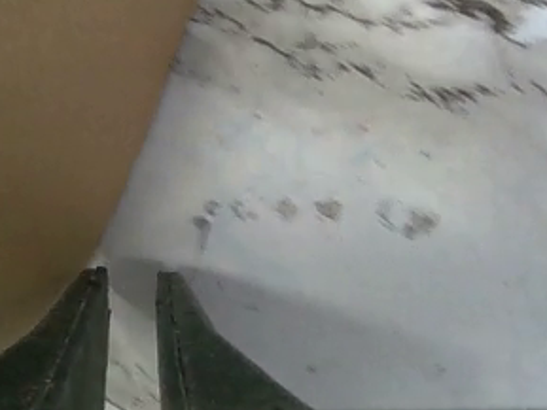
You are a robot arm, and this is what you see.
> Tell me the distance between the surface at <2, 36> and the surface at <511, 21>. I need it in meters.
0.076
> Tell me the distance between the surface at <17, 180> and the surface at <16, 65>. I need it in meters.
0.021
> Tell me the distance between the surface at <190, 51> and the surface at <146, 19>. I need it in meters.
0.017
